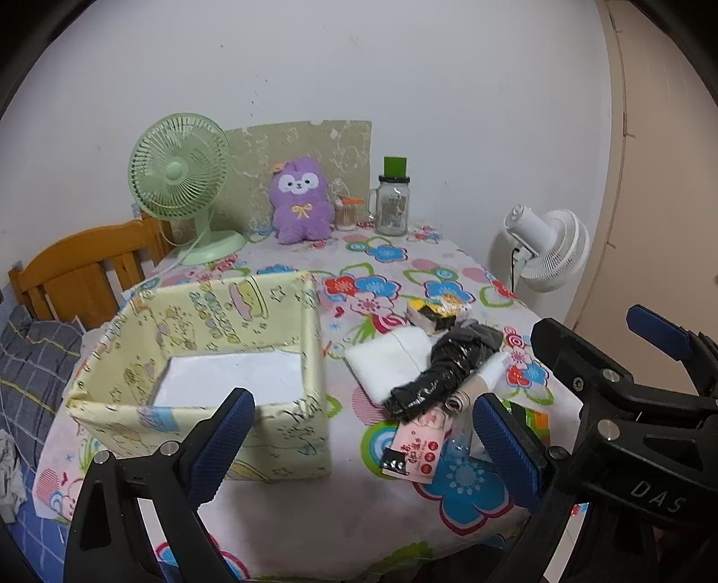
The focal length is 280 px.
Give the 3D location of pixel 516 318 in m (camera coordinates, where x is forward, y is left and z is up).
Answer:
(0.359, -0.226, -0.007)

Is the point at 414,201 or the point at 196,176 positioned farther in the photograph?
the point at 414,201

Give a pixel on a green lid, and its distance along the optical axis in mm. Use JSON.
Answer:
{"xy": [395, 167], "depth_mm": 541}

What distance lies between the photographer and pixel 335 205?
2.055ft

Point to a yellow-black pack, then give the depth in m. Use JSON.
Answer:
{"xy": [435, 312], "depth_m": 0.329}

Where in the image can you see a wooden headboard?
[80, 265]

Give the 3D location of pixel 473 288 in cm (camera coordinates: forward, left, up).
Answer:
(43.0, -18.5, 4.2)

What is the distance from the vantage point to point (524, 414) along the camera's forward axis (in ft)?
0.630

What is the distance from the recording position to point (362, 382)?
24.8 centimetres

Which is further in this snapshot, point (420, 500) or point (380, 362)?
point (380, 362)

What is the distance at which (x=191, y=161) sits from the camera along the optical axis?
0.367m

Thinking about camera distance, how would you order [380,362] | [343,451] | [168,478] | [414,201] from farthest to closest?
[414,201]
[380,362]
[343,451]
[168,478]

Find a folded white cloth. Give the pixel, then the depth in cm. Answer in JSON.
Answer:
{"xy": [390, 363], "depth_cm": 25.7}

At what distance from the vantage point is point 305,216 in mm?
558

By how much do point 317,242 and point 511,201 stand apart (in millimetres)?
667

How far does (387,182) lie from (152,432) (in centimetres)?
59.5

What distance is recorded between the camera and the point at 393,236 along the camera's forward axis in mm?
621

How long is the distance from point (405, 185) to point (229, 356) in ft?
1.649

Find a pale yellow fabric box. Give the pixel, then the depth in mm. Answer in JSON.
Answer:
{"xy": [211, 323], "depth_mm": 249}

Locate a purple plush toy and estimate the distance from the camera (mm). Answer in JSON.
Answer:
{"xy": [300, 202], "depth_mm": 553}

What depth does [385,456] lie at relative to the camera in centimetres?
19.2

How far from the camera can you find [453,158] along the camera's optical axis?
67.0 centimetres

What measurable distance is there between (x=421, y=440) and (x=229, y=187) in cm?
69.7
